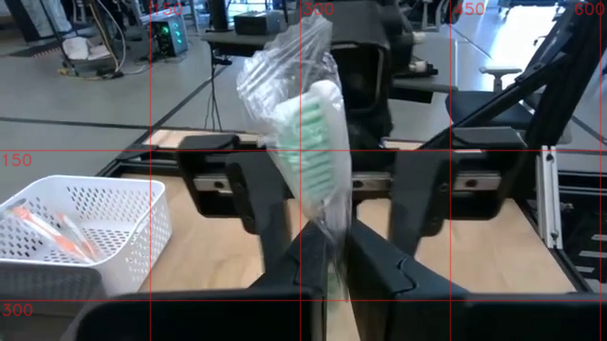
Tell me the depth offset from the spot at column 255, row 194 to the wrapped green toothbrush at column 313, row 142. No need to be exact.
-58 mm
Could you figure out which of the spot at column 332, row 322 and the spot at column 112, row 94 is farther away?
the spot at column 112, row 94
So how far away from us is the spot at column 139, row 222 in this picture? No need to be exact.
362 mm
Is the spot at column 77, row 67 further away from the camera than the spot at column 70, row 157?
yes
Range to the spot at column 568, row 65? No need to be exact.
396 mm
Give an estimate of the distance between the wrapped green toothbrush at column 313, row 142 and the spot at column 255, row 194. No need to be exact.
66 mm
